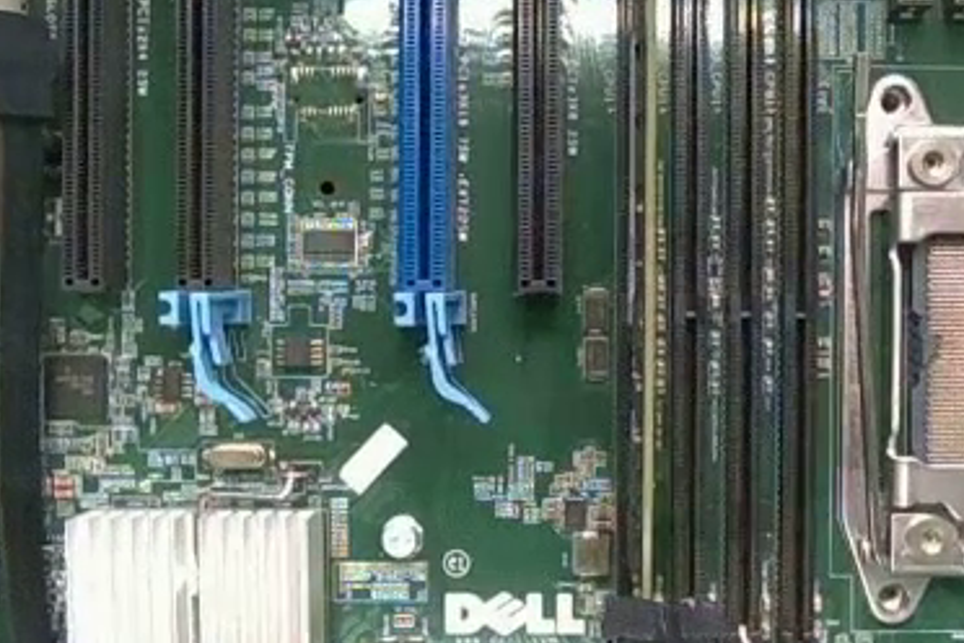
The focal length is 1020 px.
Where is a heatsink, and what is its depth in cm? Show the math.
Pixel: (195, 610)
Edge pixels: (68, 630), (322, 630)
Span in the image = 322 - 68 = 254 px
Physical span ≈ 4.4 cm
Distance = focal length * physical span / span in the image = 1020 * 4.4 / 254 = 17.7 cm
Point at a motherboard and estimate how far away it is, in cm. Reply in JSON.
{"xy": [441, 172], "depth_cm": 18.5}
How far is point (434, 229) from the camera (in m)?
0.18
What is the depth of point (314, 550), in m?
0.19
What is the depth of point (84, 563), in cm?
17.8
